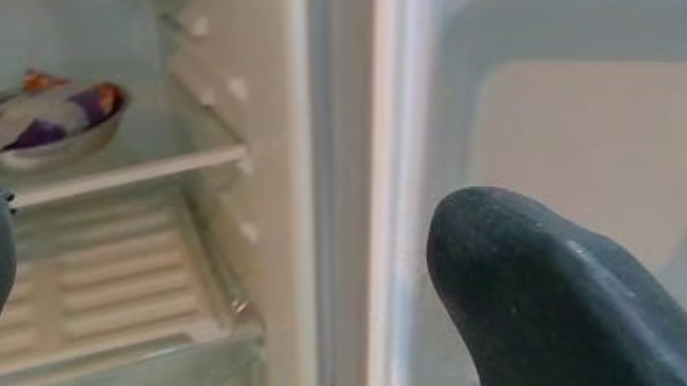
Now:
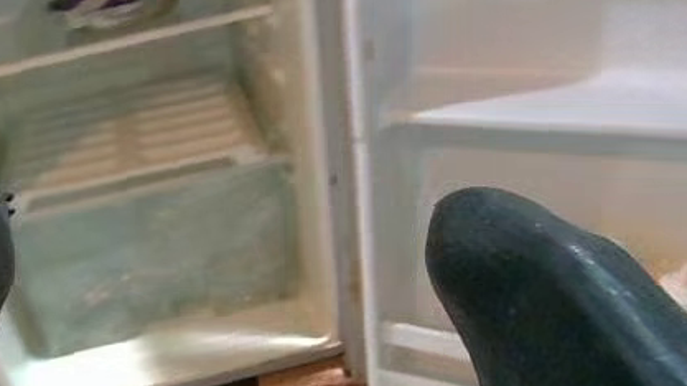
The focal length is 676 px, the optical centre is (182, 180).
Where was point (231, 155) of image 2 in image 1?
[185, 332]
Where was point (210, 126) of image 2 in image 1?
[155, 278]
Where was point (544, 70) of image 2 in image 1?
hidden
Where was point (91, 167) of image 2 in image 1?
out of view
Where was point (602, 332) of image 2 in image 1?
on the gripper
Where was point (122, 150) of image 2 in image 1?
[41, 314]
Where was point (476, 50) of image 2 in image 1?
hidden
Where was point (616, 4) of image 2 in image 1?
out of view
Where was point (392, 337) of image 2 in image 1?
out of view
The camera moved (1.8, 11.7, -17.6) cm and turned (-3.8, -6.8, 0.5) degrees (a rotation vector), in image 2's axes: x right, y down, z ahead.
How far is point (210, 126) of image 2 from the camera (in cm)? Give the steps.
Same point in image 1: (155, 278)
Lens distortion: small
With the camera's turn undone = (155, 278) rotated by (3.8, 6.8, -0.5) degrees = (236, 233)
Shift in y = 233 - 126 = 107 px
Pixels from centre = 233 - 180 = 53 px
Depth = (focal length · move down - pixels from centre · move ahead) / shift = (676 · 11.7 - 53 · (-17.6)) / 107 = (7909.2 - (-932.8)) / 107 = 8842 / 107 = 82.6 cm
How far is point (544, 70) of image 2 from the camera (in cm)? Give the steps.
Same point in image 1: hidden, so can't triangulate
Depth by eye ≈ 48.8 cm
